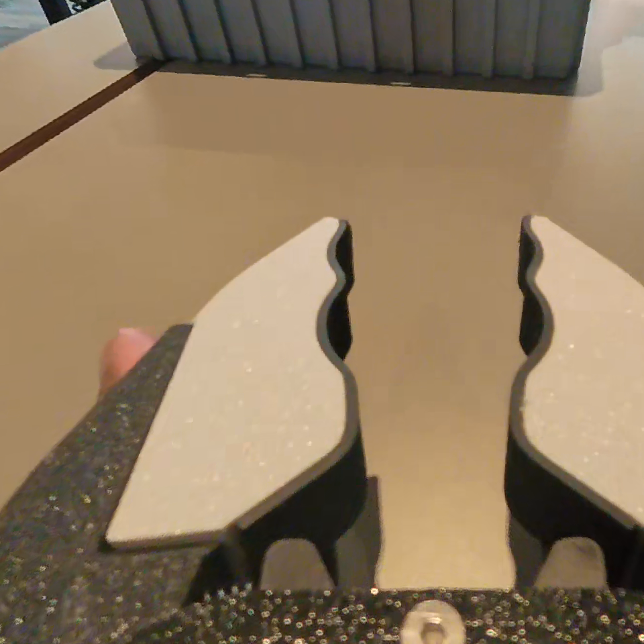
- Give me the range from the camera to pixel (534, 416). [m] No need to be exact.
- Roughly 0.07 m from the viewpoint.
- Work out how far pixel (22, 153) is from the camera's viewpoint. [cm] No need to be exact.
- About 41 cm.
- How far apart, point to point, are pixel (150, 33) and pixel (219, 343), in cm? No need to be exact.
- Around 48 cm, point to point.
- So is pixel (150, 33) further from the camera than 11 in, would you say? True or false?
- True
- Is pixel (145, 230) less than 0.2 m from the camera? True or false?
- False
